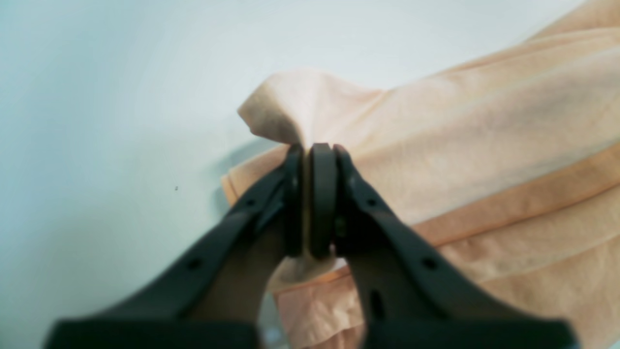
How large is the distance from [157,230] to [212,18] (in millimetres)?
157

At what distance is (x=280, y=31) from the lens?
0.174m

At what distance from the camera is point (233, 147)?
0.178 meters

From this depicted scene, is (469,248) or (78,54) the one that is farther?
(78,54)

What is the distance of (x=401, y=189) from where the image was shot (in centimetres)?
14.6

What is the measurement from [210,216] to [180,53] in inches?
4.76

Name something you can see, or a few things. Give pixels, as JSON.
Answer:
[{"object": "T-shirt", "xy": [460, 146]}]

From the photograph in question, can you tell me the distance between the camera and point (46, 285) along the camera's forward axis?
215 mm

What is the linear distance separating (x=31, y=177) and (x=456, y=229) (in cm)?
33.5

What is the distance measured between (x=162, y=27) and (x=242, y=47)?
0.071m

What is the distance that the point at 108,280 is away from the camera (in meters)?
0.199

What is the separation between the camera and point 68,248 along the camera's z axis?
210mm

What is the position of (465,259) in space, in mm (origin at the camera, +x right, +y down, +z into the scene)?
(84, 46, 146)

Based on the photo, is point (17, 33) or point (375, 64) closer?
point (375, 64)

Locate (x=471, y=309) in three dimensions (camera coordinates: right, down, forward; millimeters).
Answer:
(30, 25, 50)

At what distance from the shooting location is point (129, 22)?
0.204 meters

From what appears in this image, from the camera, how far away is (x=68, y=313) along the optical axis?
20.8 centimetres
